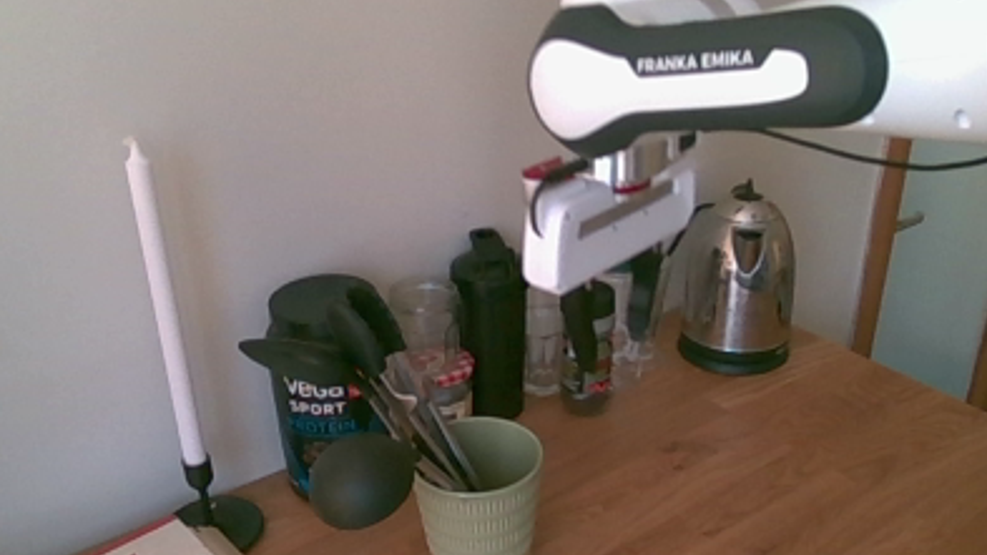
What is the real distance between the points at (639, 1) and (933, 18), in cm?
20.8
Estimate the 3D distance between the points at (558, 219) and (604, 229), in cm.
6.1
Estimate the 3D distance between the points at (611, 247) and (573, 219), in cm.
6.1
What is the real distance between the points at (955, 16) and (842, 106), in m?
0.064
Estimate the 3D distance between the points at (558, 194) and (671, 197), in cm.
14.4
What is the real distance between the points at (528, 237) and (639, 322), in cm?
17.5
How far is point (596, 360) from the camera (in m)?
0.858
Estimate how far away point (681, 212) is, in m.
0.875
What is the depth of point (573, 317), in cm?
83.9
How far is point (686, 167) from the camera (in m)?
0.850
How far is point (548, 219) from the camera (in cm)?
75.0
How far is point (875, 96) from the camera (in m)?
0.501
